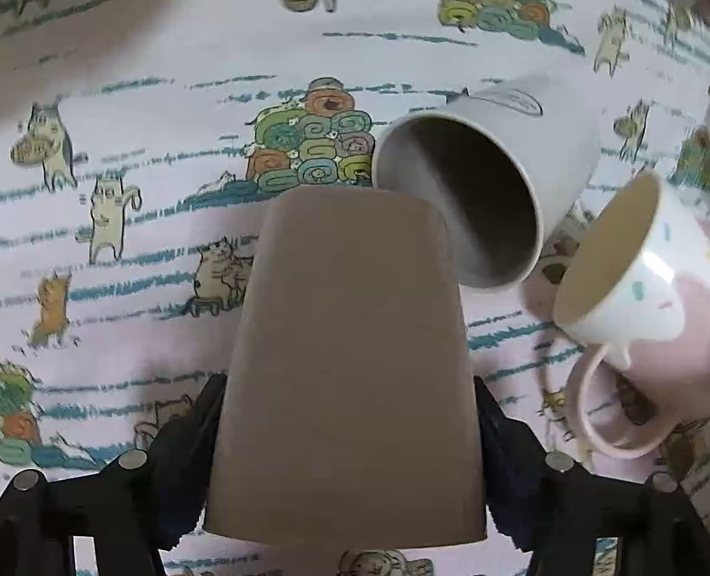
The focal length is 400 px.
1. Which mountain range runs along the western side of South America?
The Andes
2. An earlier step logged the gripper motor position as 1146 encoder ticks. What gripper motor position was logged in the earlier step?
1146 encoder ticks
3. Compute the depth of the pink mug located at (x=667, y=313) in camera coordinates.
10.9 cm
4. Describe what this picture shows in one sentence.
A black gripper has its fingers on either side of a brownish cup, with a pale grey cup and a pink and white mug lying on a cloth printed with cartoon cats.
5. I want to know how far the grey cup located at (x=480, y=177) is from the camera.
20.8 cm
6. Of the two, the brown cup located at (x=348, y=364) and the cat-print tablecloth located at (x=138, y=42), which is closest to the camera?
The brown cup
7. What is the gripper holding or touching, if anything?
A brownish cup
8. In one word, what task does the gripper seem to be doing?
Grasping
9. What's farther from the viewpoint: the surface at (x=419, y=502) or the surface at (x=628, y=343)?
The surface at (x=628, y=343)
